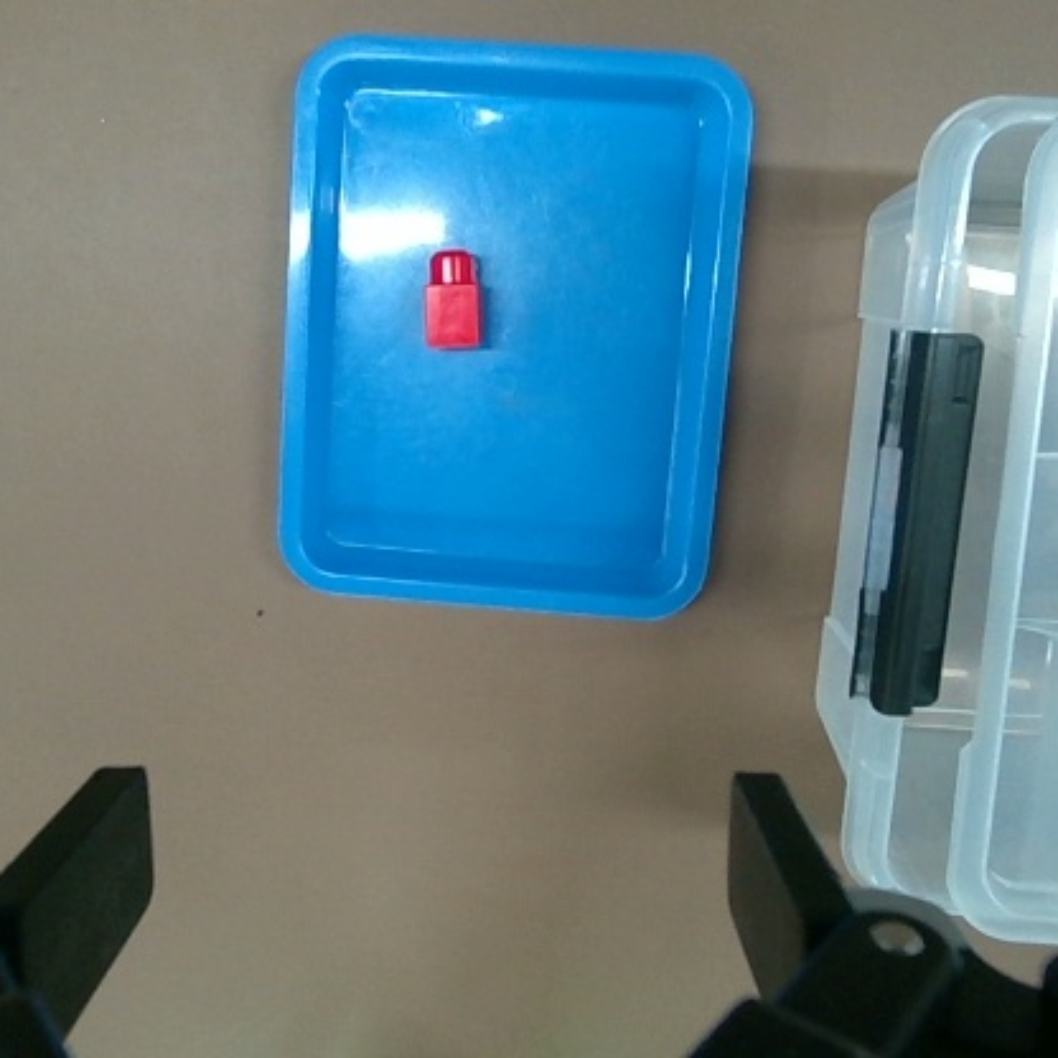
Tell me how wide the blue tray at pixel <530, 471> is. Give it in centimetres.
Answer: around 26.7 cm
